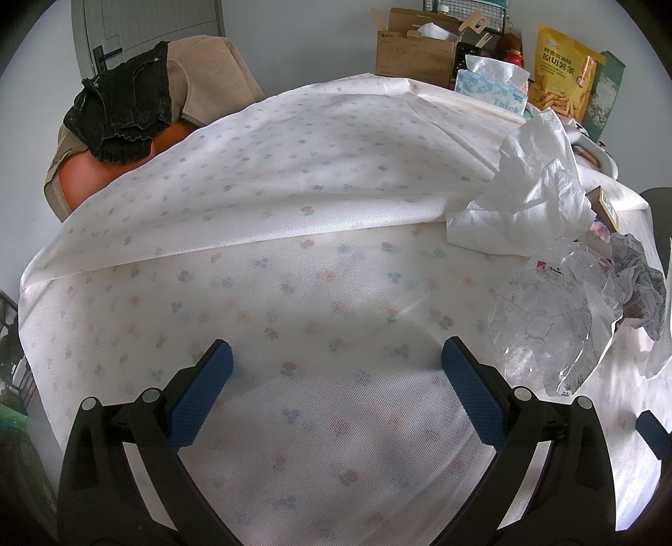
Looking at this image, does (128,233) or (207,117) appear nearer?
(128,233)

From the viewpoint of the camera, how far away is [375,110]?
28.7cm

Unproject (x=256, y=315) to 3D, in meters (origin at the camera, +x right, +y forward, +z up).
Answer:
(-0.041, 0.126, -0.024)

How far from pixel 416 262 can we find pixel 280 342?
0.087 meters

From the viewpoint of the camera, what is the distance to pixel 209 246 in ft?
0.476

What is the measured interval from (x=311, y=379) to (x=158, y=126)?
523mm

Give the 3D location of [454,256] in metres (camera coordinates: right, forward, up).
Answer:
(0.072, 0.148, 0.008)

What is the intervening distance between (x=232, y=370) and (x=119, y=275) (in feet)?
0.402

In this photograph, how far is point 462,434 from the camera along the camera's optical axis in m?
0.089

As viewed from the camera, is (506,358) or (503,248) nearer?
(506,358)

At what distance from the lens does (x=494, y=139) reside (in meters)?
0.254

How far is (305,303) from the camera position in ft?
0.428

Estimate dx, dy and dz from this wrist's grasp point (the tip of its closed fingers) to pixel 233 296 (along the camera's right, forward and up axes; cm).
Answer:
(-5.6, 0.2, 2.0)

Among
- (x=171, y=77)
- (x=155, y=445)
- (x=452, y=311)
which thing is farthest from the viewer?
(x=171, y=77)

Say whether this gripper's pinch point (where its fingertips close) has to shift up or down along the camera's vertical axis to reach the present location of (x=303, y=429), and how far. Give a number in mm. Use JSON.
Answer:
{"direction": "down", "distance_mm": 34}

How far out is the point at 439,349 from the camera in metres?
0.115

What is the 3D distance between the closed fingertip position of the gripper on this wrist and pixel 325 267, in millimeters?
38

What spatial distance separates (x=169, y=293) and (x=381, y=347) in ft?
0.413

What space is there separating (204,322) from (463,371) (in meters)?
0.126

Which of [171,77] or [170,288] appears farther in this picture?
[171,77]

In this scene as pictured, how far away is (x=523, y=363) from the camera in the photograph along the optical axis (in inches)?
3.96

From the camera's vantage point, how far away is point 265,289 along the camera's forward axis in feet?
0.443

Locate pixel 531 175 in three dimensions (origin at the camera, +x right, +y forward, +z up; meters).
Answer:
(0.131, 0.128, 0.063)

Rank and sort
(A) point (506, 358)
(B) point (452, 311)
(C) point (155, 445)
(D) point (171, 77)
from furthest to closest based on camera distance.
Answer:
(D) point (171, 77) → (B) point (452, 311) → (A) point (506, 358) → (C) point (155, 445)

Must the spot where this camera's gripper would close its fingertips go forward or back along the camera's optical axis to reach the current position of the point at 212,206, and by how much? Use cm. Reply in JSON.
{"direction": "forward", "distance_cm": 4.3}

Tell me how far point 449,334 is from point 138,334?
6.85 inches

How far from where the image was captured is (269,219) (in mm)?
144
